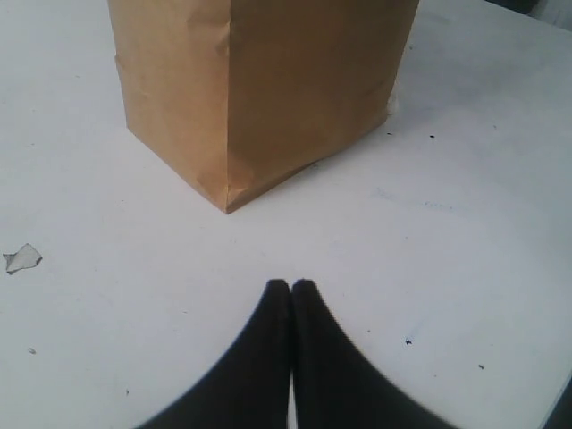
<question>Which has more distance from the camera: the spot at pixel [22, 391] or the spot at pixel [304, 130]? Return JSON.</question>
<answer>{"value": "spot at pixel [304, 130]"}</answer>
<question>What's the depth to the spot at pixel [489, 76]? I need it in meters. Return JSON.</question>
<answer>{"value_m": 0.557}</answer>
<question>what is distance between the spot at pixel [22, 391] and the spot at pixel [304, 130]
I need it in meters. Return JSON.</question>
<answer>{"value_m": 0.226}</answer>
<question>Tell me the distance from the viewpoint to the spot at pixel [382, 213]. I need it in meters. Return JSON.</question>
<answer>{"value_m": 0.345}</answer>
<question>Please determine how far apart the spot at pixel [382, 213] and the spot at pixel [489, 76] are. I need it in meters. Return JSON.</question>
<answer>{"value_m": 0.322}</answer>
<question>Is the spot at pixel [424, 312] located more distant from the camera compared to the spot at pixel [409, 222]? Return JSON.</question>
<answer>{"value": false}</answer>
